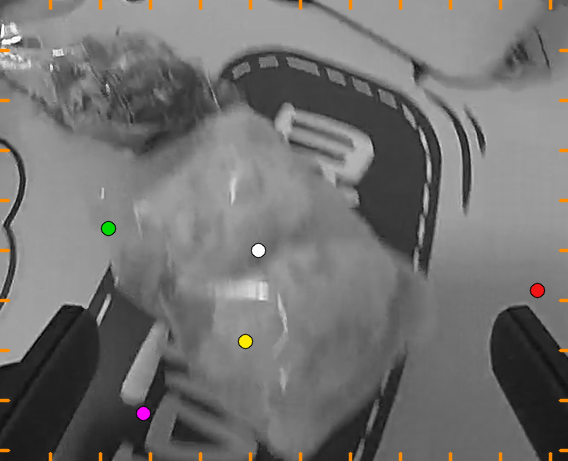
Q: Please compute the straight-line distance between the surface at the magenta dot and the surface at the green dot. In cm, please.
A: Roughly 6.0 centimeters in a straight line.
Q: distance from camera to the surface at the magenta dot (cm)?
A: Estimated at 14.0 centimeters.
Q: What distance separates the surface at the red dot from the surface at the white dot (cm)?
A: 10.7 centimeters or so.
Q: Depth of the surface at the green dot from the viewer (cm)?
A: 16.1 centimeters, roughly.
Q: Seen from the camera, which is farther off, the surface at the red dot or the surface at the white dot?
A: Looks like the surface at the red dot.
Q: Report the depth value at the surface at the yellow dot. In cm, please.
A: 12.5 centimeters.
